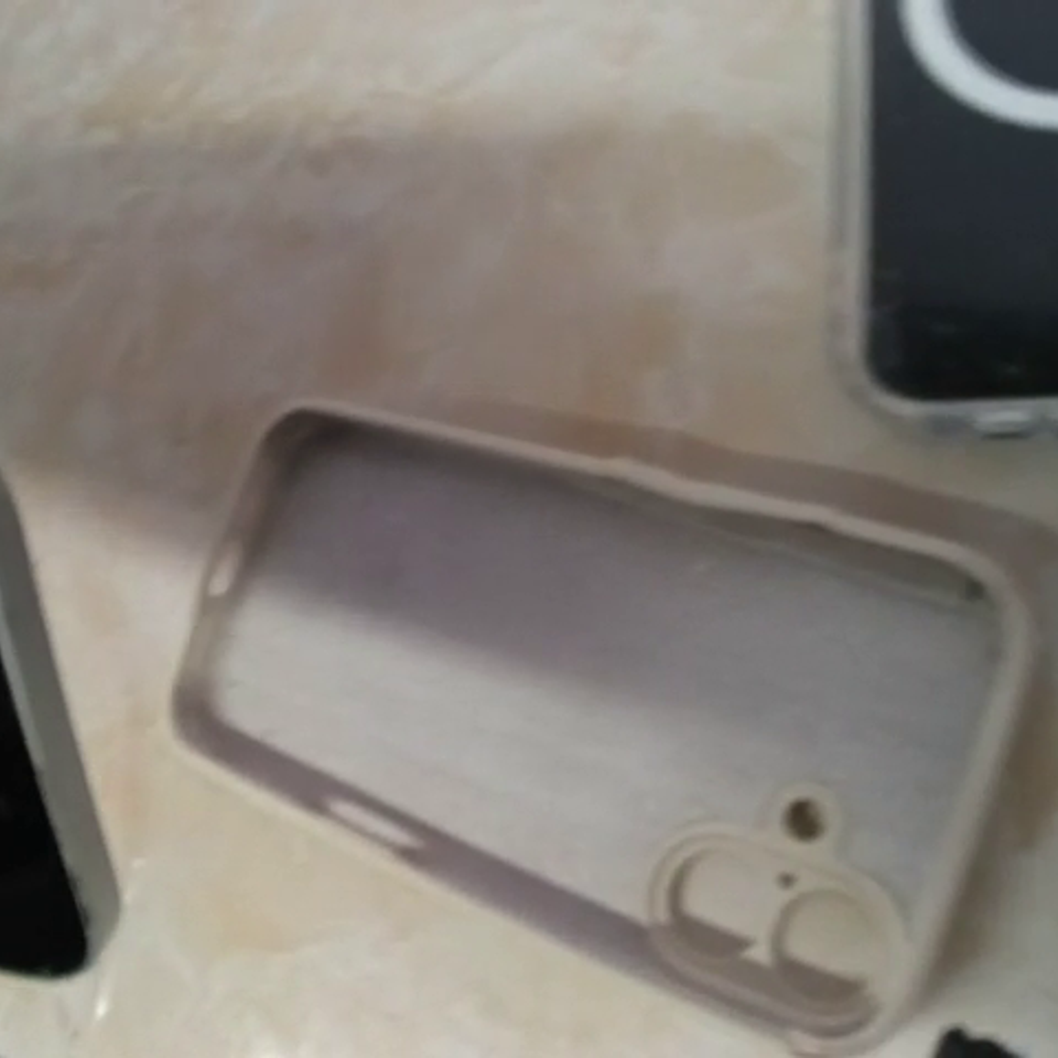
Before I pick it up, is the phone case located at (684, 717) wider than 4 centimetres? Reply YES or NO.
YES
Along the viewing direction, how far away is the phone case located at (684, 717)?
17.5 centimetres
